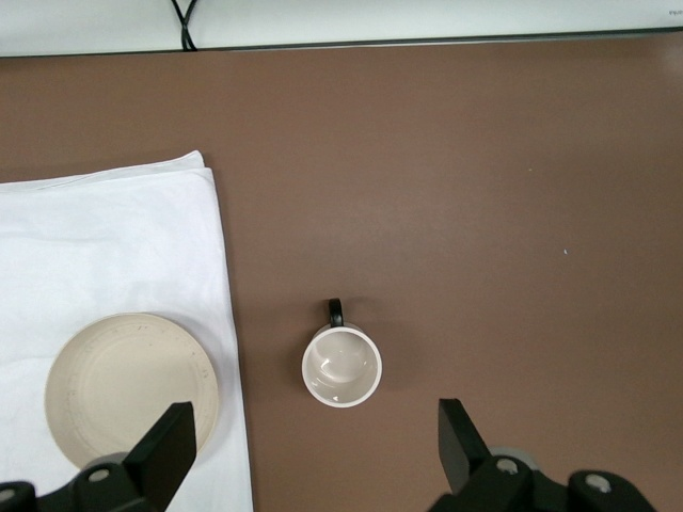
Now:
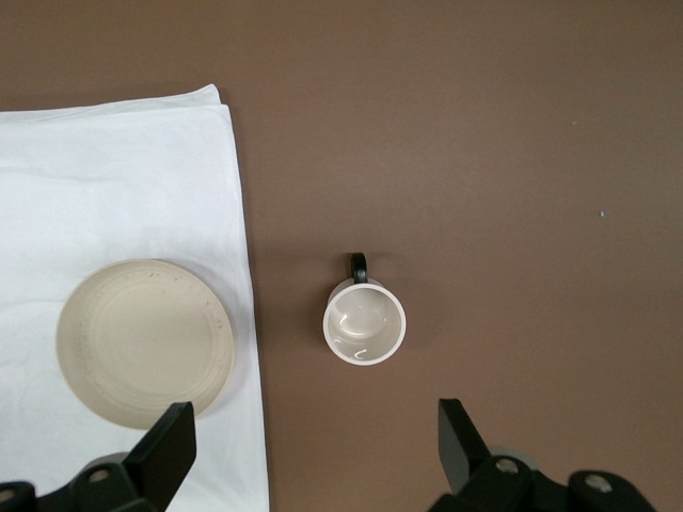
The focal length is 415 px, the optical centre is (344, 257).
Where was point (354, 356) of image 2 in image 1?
[334, 399]
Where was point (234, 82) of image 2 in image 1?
[216, 147]
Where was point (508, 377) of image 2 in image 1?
[490, 415]
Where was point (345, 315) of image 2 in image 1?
[326, 359]
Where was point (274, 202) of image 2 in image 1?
[255, 254]
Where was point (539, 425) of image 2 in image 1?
hidden
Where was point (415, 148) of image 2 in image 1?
[384, 199]
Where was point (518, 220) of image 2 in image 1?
[485, 261]
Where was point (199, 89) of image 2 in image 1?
[184, 155]
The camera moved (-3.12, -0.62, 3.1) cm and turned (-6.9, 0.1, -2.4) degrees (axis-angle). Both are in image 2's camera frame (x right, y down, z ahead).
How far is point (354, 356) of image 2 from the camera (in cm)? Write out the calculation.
In image 1: (334, 399)
Lens distortion: small
Corrected for the turn = (334, 399) rotated by (6.9, -0.1, 2.4) degrees = (329, 345)
Parallax in x = 329 - 354 = -25 px
Pixels from centre = 329 - 344 = -15 px
Depth = (focal length * move right - pixels from centre * move ahead) / parallax = (415 * (-3.12) - (-15) * 3.1) / (-25) = (-1294.8 - (-46.5)) / (-25) = -1248.3 / (-25) = 49.9 cm
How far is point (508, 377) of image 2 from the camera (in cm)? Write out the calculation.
In image 1: (490, 415)
Lens distortion: small
Corrected for the turn = (490, 415) rotated by (6.9, -0.1, 2.4) degrees = (478, 366)
Parallax in x = 478 - 508 = -30 px
Pixels from centre = 478 - 344 = 134 px
Depth = (focal length * move right - pixels from centre * move ahead) / parallax = (415 * (-3.12) - 134 * 3.1) / (-30) = (-1294.8 - 415.4) / (-30) = -1710.2 / (-30) = 57.0 cm
